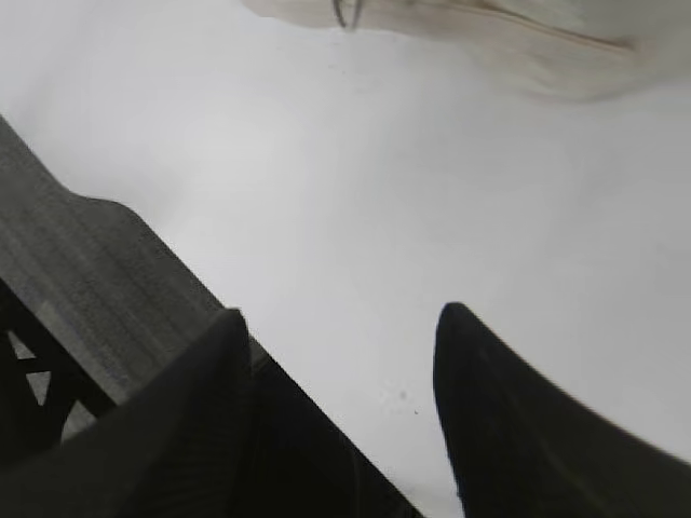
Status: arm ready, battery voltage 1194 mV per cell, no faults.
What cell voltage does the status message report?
1194 mV
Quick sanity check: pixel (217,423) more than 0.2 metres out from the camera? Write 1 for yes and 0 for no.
0
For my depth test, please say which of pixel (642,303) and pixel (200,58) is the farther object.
pixel (200,58)
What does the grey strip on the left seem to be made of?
Something like fabric or carpet
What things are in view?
Two dark gripper fingers, a white surface, a grey textured strip, some black parts at the lower left and a beige item at the top edge.
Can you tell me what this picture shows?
A close, tilted view of a plain white surface with two dark gripper fingers at the bottom, a grey strip on the left and something blurry and beige at the top.
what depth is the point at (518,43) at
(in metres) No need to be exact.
0.23 metres
